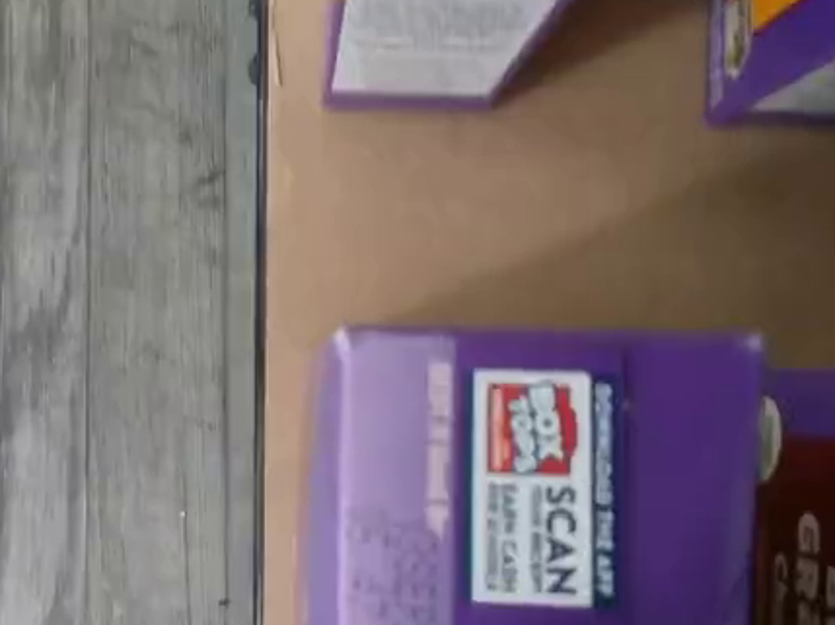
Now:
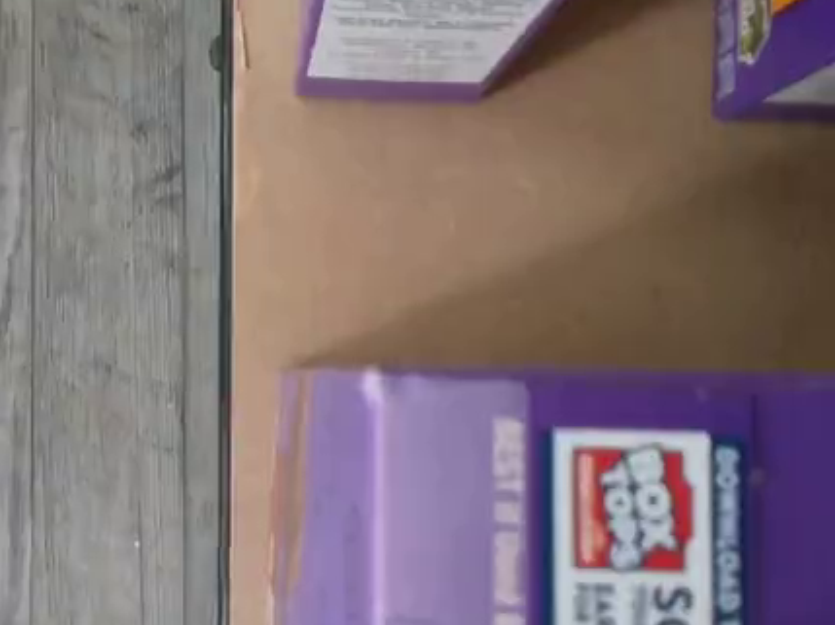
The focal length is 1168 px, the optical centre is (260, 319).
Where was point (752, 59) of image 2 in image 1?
[736, 71]
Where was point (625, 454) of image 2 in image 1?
[527, 389]
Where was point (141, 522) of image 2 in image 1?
[185, 494]
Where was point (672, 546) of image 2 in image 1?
[560, 456]
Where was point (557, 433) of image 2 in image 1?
[477, 373]
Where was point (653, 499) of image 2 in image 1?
[547, 422]
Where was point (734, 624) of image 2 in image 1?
[608, 514]
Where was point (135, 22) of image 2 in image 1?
[181, 39]
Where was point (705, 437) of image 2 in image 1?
[586, 376]
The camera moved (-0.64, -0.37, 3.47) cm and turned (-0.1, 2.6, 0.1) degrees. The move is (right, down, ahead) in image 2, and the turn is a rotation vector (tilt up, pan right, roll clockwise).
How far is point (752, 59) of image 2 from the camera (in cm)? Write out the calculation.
Same point in image 1: (736, 71)
Lens distortion: small
Corrected for the turn = (736, 71) rotated by (0.1, -2.6, -0.1) degrees = (675, 72)
Parallax in x = 675 - 752 = -77 px
Pixels from centre = 675 - 260 = 415 px
Depth = (focal length * move right - pixels from centre * move ahead) / parallax = (1168 * (-0.64) - 415 * 3.47) / (-77) = (-747.52 - 1440.05) / (-77) = -2187.57 / (-77) = 28.4 cm
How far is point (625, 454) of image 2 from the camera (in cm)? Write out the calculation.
Same point in image 1: (527, 389)
Lens distortion: small
Corrected for the turn = (527, 389) rotated by (0.1, -2.6, -0.1) degrees = (472, 386)
Parallax in x = 472 - 625 = -153 px
Pixels from centre = 472 - 260 = 212 px
Depth = (focal length * move right - pixels from centre * move ahead) / parallax = (1168 * (-0.64) - 212 * 3.47) / (-153) = (-747.52 - 735.64) / (-153) = -1483.16 / (-153) = 9.7 cm
